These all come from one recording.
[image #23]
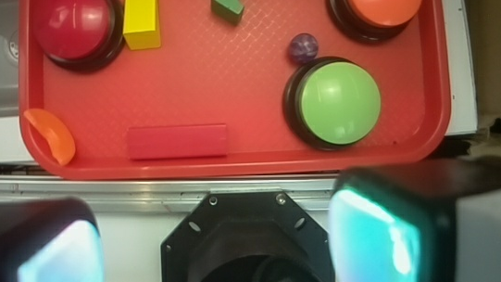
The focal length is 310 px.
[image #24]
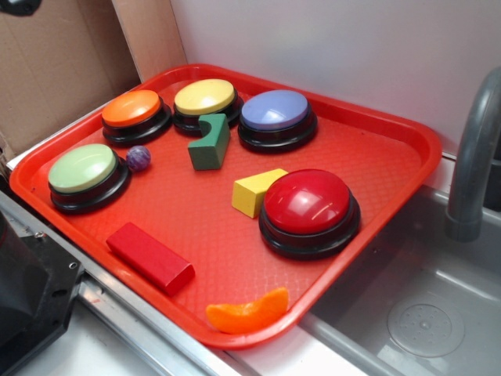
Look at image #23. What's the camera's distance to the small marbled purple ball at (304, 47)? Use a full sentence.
The image puts the small marbled purple ball at (304, 47) at a depth of 271 mm.
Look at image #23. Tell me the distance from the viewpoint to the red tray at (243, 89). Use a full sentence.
The distance from the camera to the red tray at (243, 89) comes out to 294 mm.
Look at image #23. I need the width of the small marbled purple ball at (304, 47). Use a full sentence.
The physical width of the small marbled purple ball at (304, 47) comes out to 26 mm.
